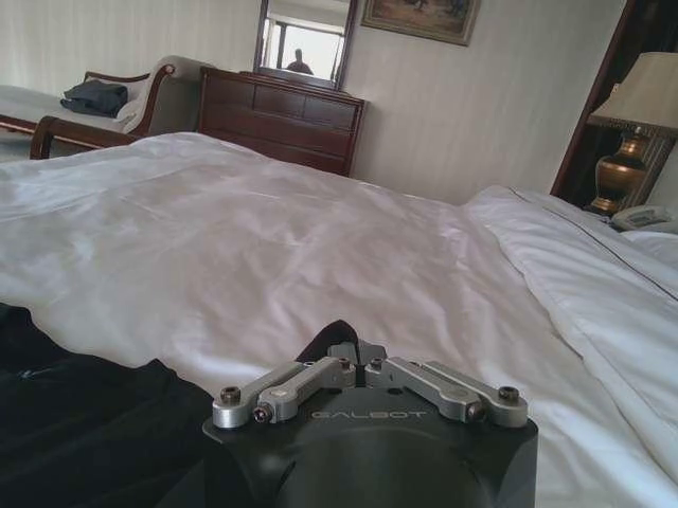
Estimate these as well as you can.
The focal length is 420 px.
The straight-line distance between the shirt @ (85, 414) and the spot at (76, 360) is 0.07 metres.
The depth at the shirt @ (85, 414) is 0.33 metres.
The spot at (160, 338) has a depth from the camera of 0.44 metres.
Looking at the spot at (545, 180) and the spot at (149, 140), the camera sits closer to the spot at (149, 140).
The range from the camera to the spot at (76, 360) is 0.38 metres.
The depth of the spot at (232, 168) is 1.17 metres.
The estimated depth of the spot at (600, 179) from the camera is 2.01 metres.
